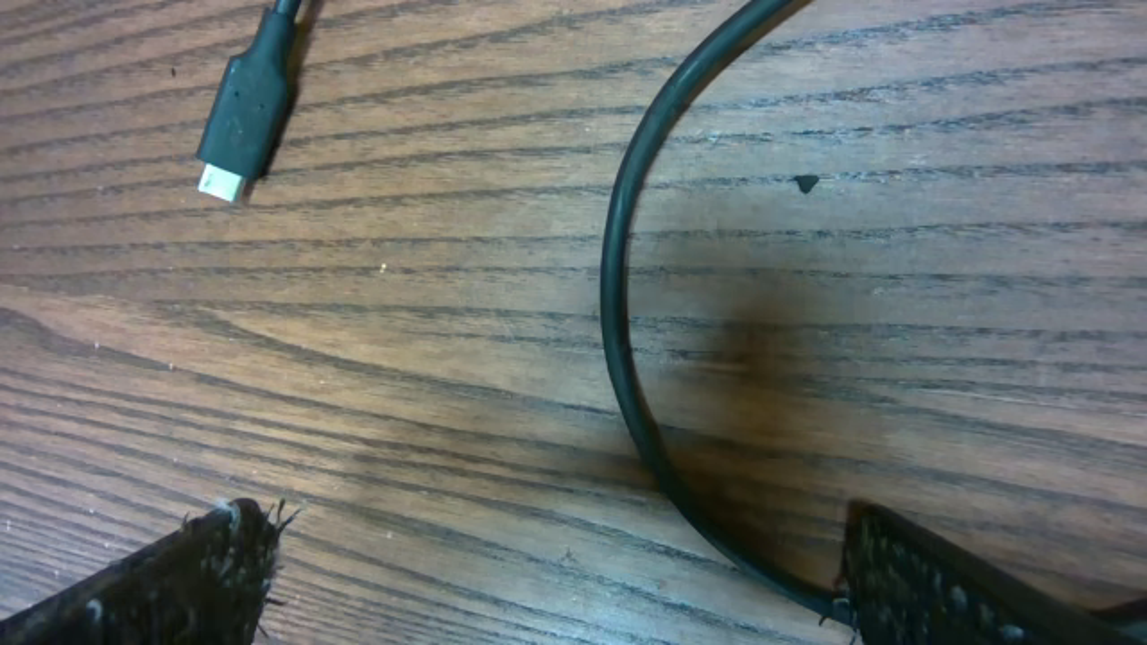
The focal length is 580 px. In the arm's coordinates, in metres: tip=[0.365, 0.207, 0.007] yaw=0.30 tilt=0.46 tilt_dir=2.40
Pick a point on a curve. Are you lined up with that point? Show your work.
Curve: pixel (619, 305)
Where the gripper would land: (589, 499)
Error right in the image ≈ 0.005 m
Error up in the image ≈ 0.037 m
Image right, in the arm's axes = (cos(yaw), sin(yaw)) = (cos(0.30), sin(0.30)) = (0.955, 0.296)
Image up, in the arm's axes = (-sin(yaw), cos(yaw)) = (-0.296, 0.955)
Move = error right · image right + error up · image up = 0.005 · (0.955, 0.296) + 0.037 · (-0.296, 0.955) = (-0.006, 0.037) m
Goal = tip + move = (0.365, 0.207) + (-0.006, 0.037) = (0.359, 0.244) m
Distance to move = √((-0.006)² + 0.037²) = 0.037 m
Lined up (within 0.02 m)? 0.037 ≥ 0.02, so no
